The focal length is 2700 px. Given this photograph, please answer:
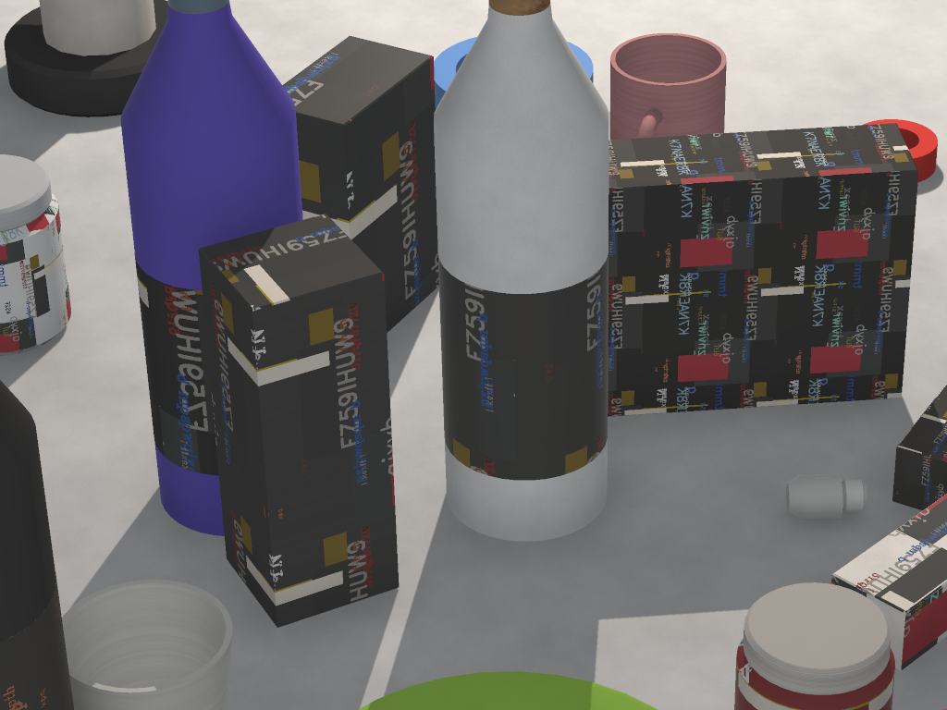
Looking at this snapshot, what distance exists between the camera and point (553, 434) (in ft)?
4.607

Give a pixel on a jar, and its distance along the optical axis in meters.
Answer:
[815, 652], 1.183 meters

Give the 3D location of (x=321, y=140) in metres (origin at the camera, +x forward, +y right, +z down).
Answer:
(1.520, -0.086, -0.121)

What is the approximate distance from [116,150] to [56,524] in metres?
0.424

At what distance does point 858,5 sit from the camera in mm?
1979

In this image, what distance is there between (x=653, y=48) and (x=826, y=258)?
263mm

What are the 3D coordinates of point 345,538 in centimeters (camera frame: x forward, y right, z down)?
(137.4, -6.5, 9.3)

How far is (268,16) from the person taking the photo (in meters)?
1.986

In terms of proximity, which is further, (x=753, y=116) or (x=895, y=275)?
(x=753, y=116)

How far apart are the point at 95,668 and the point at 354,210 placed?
373 mm

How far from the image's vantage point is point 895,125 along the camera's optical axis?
150.8 cm

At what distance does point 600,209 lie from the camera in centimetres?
135.6

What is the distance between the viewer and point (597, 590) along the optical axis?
1.403 meters

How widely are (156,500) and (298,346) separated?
21.6 cm

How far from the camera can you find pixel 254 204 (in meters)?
1.346

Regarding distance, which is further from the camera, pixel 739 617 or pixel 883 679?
pixel 739 617

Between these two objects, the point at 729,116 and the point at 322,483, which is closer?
the point at 322,483

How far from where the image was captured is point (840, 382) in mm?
1536
